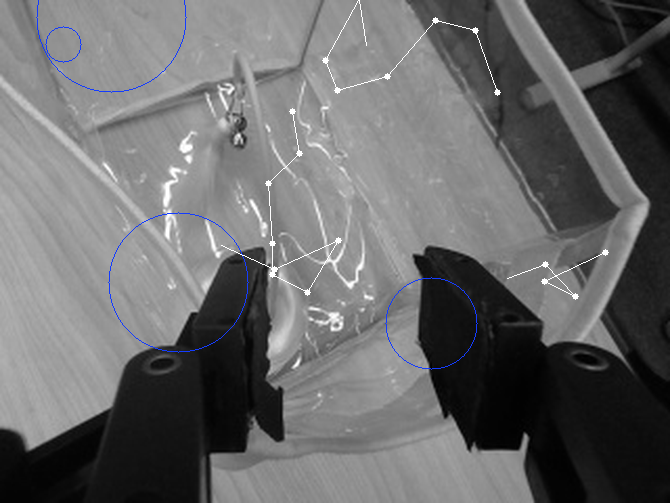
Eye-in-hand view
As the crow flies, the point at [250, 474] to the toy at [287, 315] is 4.5 inches.
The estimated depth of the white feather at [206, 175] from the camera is 13.9 inches.
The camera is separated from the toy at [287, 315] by 13.5 inches.
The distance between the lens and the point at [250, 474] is 12.2 inches.
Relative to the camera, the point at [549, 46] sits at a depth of 7.5 inches.
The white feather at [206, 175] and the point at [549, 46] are 9.8 inches apart.
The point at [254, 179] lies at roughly 14.3 inches from the camera.
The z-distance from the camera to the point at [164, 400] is 2.3 inches.
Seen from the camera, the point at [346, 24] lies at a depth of 16.9 inches.
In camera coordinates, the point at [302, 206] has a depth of 14.6 inches.
